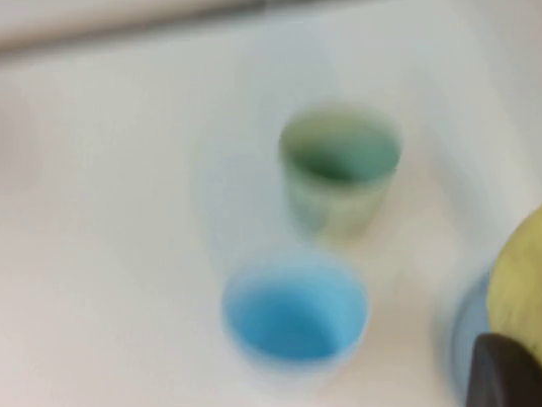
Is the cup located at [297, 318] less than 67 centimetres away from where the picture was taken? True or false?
true

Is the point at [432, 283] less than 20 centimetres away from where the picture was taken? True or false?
false

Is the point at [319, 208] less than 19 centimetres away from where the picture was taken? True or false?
false

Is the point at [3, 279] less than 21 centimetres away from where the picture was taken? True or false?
false

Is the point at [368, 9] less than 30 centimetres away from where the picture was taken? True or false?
false

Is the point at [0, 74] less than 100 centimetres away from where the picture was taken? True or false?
true

